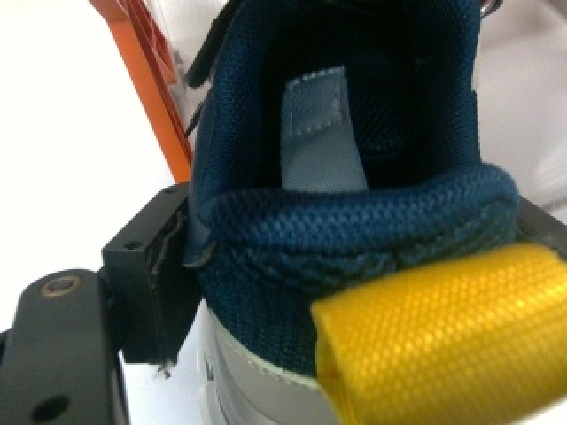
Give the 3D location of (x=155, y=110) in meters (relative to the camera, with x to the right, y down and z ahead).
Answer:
(-0.039, -0.031, 0.121)

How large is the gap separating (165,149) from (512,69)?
190mm

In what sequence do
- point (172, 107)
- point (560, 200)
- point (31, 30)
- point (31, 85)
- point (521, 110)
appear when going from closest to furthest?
point (172, 107)
point (560, 200)
point (521, 110)
point (31, 85)
point (31, 30)

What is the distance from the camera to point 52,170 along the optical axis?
20.6 cm

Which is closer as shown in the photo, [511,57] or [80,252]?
[80,252]

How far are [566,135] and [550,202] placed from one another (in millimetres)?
41

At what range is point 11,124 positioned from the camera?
0.733 ft

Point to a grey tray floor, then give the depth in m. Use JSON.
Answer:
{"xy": [555, 114], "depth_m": 0.186}

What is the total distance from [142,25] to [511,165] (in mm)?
167

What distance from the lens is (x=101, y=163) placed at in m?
0.205

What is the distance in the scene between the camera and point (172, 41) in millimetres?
239

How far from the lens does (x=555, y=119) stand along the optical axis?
0.607 ft

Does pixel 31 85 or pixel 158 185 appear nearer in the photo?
pixel 158 185

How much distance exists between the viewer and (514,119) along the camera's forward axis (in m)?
0.188

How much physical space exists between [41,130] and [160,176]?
0.262 feet

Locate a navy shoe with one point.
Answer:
[351,204]

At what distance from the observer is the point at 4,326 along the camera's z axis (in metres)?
0.169

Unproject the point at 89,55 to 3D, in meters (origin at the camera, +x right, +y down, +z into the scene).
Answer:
(-0.120, -0.098, 0.245)

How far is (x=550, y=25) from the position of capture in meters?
0.215
